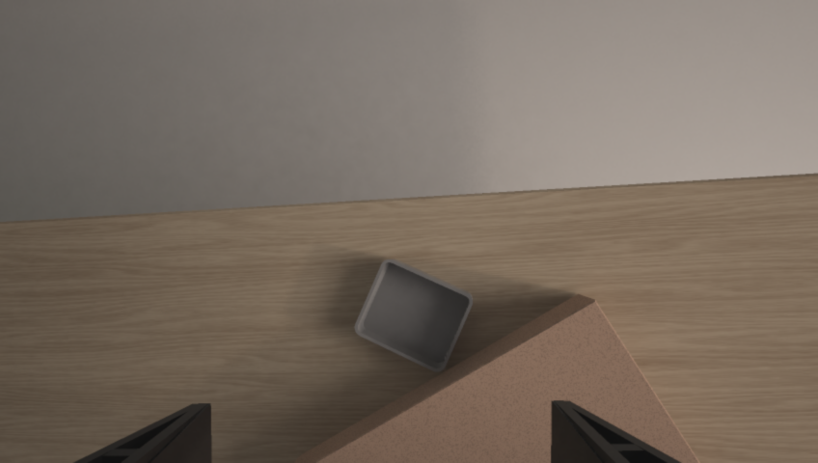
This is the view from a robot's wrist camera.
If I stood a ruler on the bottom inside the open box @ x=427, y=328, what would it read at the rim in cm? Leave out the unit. 1.7
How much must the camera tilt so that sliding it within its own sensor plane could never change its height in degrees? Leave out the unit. 8
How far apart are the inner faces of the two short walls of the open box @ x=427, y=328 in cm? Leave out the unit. 6.2
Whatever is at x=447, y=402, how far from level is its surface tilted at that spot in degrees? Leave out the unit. 0
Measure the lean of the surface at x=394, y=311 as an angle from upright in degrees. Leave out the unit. 90
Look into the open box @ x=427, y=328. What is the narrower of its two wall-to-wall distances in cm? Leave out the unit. 5.2
